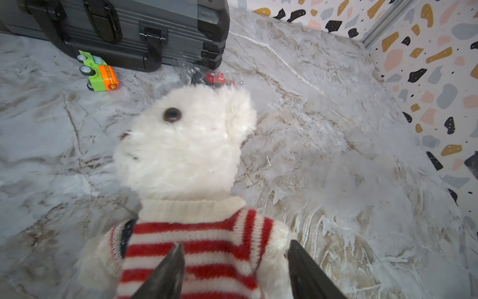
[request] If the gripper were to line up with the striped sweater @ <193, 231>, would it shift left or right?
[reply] left
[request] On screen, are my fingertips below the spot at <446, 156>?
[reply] yes
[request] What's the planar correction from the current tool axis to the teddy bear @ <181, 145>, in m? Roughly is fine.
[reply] 0.04 m to the left, 0.03 m up
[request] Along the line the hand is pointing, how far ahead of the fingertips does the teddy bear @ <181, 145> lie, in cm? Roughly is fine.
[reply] around 7 cm
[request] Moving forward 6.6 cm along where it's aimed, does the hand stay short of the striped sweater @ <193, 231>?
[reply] no
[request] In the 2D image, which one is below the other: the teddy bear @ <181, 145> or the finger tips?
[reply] the finger tips
